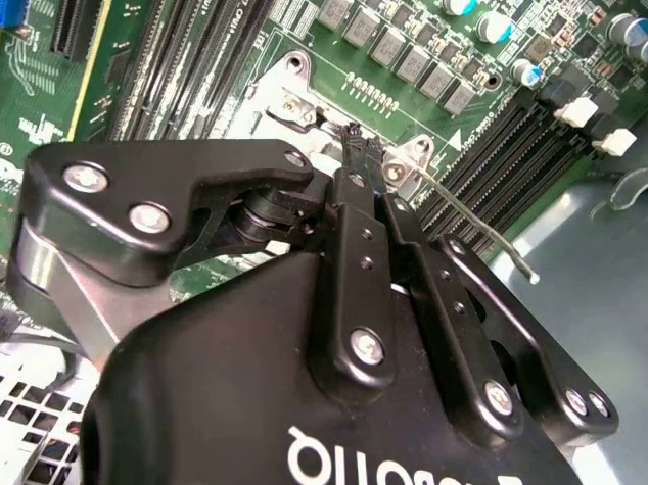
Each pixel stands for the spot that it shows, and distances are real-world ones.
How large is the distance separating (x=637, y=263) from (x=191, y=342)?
5.67 inches

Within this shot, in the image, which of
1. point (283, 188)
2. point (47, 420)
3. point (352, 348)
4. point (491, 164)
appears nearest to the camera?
point (352, 348)

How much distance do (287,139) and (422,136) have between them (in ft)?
0.166

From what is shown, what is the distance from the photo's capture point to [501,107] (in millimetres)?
147

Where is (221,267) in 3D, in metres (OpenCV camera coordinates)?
(-0.048, 0.011, 0.190)

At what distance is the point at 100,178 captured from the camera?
0.073 m

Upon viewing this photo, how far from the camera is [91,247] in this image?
6.9 centimetres

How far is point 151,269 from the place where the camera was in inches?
2.83

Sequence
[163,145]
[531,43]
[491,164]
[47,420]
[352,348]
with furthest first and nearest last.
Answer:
1. [47,420]
2. [491,164]
3. [531,43]
4. [163,145]
5. [352,348]

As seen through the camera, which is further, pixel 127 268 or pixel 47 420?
pixel 47 420

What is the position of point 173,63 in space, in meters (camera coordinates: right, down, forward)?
(-0.052, -0.061, 0.137)

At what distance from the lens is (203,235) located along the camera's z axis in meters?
0.102

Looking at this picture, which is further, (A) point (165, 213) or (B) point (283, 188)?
(B) point (283, 188)

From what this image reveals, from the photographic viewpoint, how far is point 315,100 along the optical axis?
0.469 ft

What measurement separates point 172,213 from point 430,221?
0.123 meters

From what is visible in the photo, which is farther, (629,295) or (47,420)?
(47,420)

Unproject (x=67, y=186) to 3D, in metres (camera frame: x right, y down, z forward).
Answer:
(-0.043, -0.009, 0.068)

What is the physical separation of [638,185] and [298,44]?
0.127 metres

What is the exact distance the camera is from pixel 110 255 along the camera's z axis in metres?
0.069

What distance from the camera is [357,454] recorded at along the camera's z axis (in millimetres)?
60

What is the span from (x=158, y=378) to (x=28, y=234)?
40mm

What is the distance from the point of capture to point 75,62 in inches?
5.48

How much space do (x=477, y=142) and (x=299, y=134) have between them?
0.068 m
